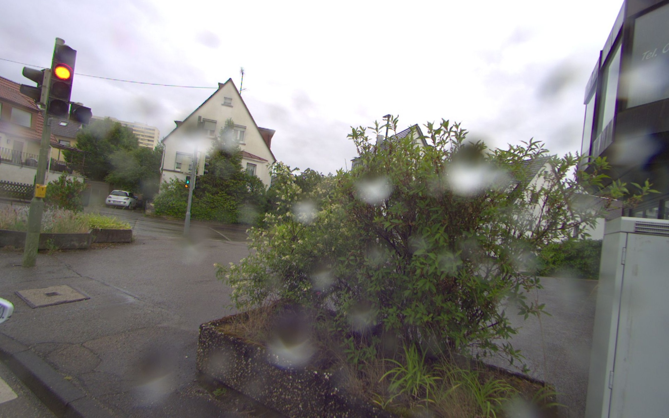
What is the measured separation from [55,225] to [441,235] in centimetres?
785

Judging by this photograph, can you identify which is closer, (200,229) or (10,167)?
(200,229)

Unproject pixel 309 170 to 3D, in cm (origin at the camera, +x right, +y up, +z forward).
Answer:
(-306, 544, 4029)

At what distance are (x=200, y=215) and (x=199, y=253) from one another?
16647 millimetres

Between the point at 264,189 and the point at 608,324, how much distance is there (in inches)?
908

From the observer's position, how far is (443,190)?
191 centimetres

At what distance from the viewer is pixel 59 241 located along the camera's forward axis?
21.8 feet

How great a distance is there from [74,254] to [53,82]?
3133 mm

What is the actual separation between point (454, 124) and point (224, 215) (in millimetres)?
23798

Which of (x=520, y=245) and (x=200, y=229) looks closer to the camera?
(x=520, y=245)

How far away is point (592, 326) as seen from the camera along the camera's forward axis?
18.0ft

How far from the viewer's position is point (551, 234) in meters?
2.25

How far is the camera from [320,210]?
3.10 m

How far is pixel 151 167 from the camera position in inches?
1218

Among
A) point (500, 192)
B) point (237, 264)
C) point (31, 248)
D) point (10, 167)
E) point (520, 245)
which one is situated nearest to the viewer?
point (500, 192)

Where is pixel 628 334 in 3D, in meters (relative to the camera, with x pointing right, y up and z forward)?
(4.49, -1.72, 5.28)

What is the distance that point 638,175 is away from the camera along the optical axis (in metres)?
8.77

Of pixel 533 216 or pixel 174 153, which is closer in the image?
pixel 533 216

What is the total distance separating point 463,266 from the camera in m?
1.91

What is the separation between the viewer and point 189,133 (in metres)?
26.5

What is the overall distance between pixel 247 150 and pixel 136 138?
64.2 ft

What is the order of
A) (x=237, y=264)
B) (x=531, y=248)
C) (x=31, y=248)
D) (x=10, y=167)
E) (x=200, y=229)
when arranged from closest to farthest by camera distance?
1. (x=531, y=248)
2. (x=31, y=248)
3. (x=237, y=264)
4. (x=200, y=229)
5. (x=10, y=167)

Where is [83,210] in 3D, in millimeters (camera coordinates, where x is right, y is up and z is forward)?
(-6077, 189, 8259)
